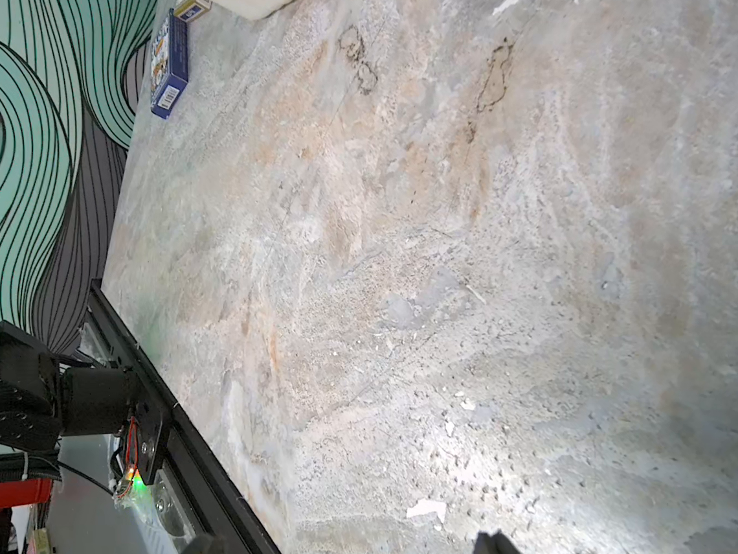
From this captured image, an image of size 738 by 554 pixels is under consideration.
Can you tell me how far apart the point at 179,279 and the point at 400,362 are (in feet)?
0.88

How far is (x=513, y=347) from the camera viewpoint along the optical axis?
166mm

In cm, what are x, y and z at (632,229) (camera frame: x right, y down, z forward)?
(8.3, -1.3, 14.5)

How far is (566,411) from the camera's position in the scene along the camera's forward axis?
0.15m

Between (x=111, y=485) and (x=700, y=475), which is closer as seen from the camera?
(x=700, y=475)

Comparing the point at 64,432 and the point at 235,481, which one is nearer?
the point at 235,481

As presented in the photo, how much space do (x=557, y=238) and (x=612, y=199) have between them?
0.065 feet

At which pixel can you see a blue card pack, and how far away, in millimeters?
(171, 68), 430 millimeters

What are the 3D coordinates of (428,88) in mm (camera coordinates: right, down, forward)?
(27, -82, 213)

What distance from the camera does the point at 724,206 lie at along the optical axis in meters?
0.13

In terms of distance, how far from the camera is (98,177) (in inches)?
24.82

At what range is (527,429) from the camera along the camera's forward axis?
158mm

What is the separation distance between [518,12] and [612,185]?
0.264 ft

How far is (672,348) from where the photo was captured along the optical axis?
13.3 centimetres

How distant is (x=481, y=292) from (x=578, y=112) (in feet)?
0.22

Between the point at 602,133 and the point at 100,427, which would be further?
the point at 100,427

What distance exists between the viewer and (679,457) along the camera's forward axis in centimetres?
12.8

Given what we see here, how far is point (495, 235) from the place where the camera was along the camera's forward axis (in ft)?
0.58
